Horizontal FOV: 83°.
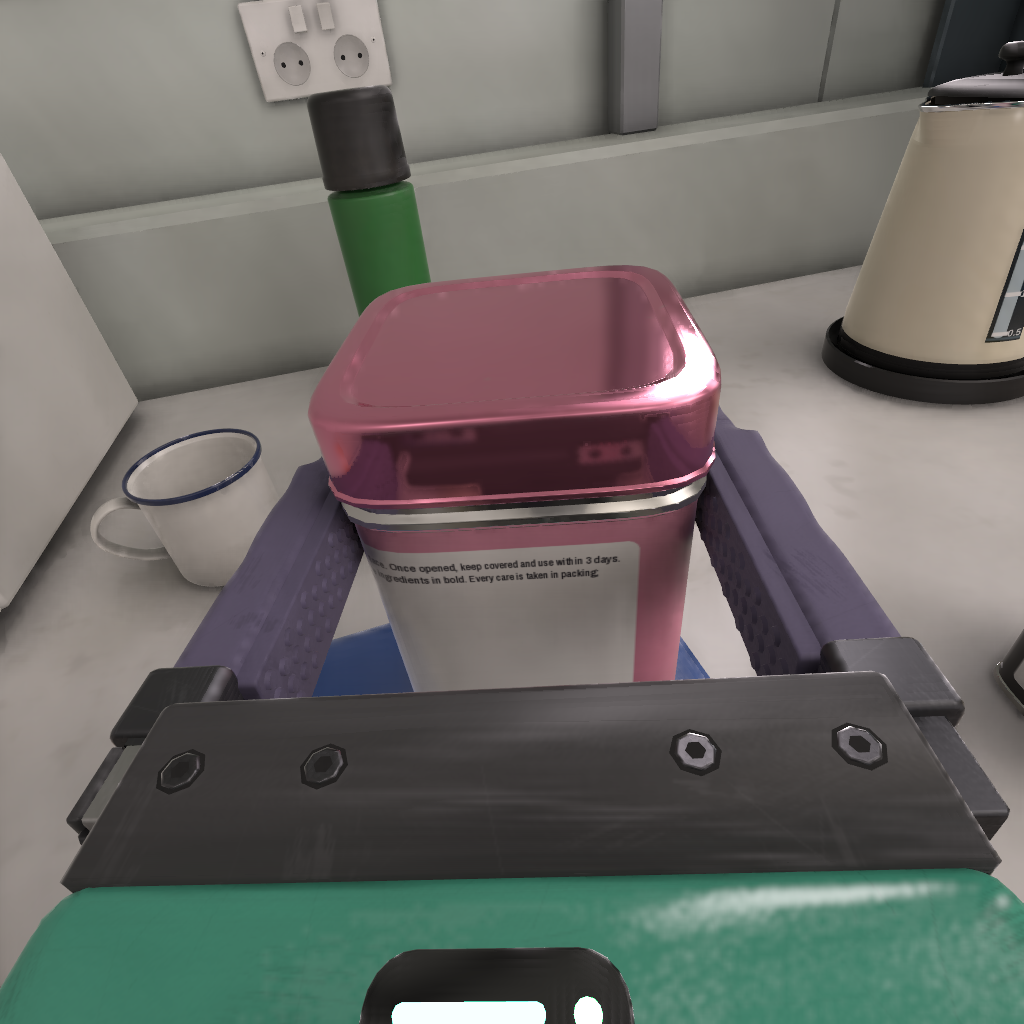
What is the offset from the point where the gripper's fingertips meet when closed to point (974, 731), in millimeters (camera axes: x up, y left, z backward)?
(-132, -213, -106)

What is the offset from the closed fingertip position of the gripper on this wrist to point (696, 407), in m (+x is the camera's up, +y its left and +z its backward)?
(-0.012, -0.027, 0.070)

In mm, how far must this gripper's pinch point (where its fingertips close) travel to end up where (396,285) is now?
414

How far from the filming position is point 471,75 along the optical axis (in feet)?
2.29

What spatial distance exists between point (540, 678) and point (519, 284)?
99mm

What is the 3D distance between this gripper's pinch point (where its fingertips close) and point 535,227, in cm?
61.0

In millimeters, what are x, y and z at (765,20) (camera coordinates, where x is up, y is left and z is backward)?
(621, -320, -732)

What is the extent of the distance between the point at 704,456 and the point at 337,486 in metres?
0.07

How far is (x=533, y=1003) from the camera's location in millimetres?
40

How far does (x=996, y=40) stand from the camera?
774 millimetres

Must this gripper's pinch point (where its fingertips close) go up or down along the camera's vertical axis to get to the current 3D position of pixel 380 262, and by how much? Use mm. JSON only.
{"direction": "up", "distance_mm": 191}

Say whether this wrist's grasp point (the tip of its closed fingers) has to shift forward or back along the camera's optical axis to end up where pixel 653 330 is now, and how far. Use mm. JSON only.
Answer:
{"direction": "back", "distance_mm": 48}

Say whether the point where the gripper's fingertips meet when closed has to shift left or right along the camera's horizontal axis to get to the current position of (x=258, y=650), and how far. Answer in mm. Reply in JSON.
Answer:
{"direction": "left", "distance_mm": 42}

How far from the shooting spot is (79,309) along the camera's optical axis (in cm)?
56.5

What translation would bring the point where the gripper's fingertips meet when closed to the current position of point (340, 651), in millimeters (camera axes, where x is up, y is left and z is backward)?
(-90, 79, -88)

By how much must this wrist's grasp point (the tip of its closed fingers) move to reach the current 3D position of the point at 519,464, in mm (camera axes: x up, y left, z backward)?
(-21, 2, 65)

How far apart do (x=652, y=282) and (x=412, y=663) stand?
109 millimetres

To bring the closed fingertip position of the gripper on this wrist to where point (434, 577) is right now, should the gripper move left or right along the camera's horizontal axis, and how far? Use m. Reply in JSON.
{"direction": "left", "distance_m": 0.020}

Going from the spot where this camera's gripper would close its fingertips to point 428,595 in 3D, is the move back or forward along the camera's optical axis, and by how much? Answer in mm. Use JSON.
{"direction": "back", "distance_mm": 41}

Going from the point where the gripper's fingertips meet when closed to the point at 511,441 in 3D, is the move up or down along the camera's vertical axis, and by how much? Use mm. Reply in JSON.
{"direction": "down", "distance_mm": 17}
